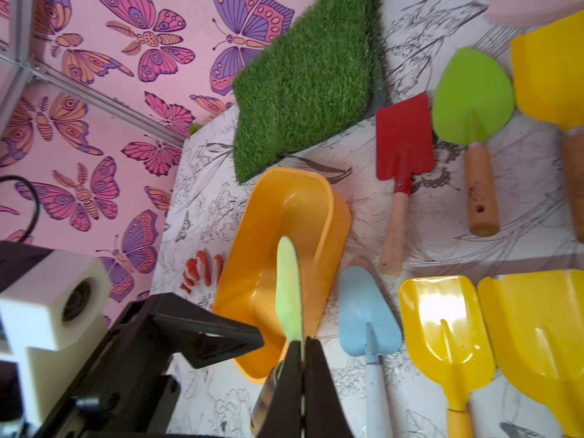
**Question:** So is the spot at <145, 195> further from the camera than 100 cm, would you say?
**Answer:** no

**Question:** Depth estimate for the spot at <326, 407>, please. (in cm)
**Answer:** 6.3

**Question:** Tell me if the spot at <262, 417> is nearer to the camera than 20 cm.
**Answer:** yes

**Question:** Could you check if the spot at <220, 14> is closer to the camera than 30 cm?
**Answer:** no

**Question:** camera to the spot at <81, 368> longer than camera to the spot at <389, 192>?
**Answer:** no

